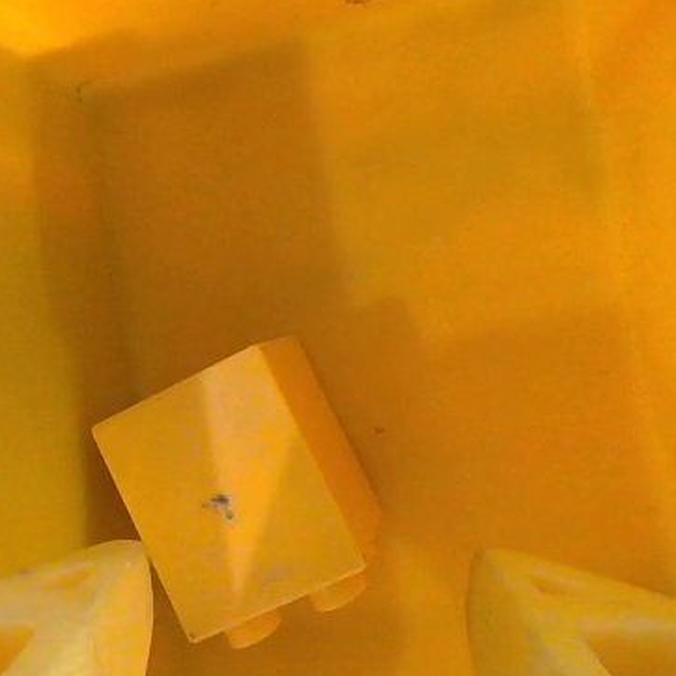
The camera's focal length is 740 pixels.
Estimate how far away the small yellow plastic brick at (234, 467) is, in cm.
11.3
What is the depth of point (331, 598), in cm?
11.7
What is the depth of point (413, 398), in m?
0.140
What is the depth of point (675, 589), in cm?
13.1
